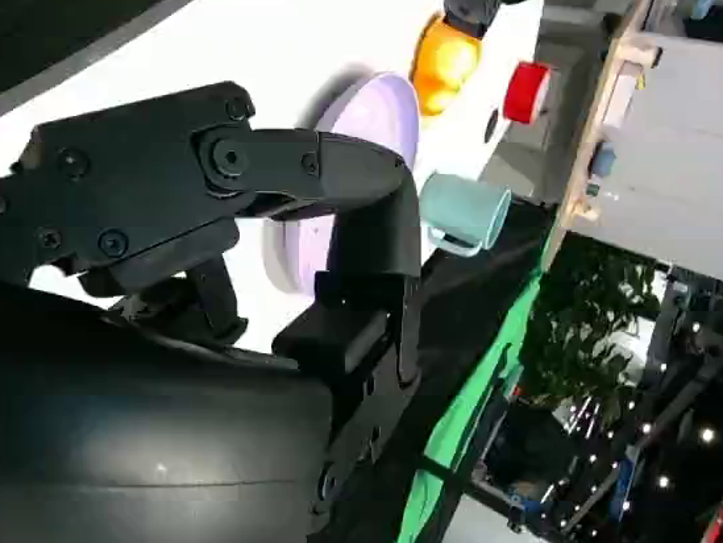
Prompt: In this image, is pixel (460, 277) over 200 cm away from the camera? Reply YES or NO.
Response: NO

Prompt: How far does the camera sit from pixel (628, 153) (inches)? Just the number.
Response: 91.6

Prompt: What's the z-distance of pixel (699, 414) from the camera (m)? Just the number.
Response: 4.411

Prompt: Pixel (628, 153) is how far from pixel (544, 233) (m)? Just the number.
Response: 1.388

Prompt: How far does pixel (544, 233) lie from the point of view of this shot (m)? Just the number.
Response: 1.244

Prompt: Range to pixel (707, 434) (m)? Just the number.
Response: 4.410

